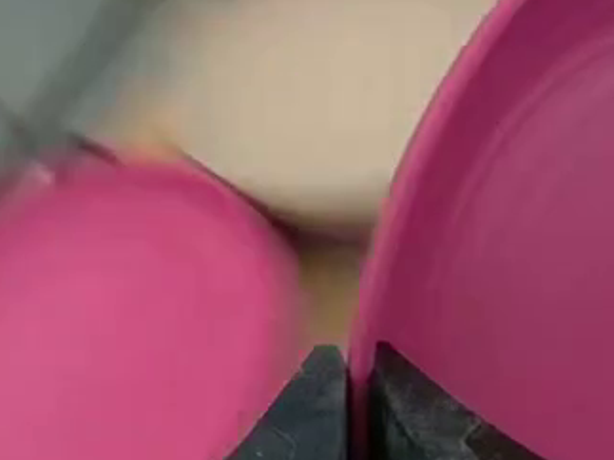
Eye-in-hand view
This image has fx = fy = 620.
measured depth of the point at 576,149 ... 12.7cm.
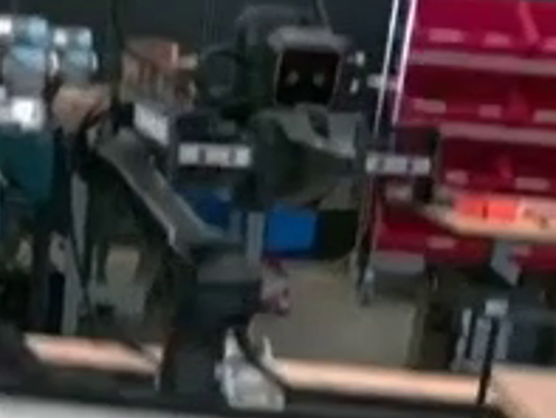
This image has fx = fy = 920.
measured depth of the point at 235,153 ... 63.2cm.
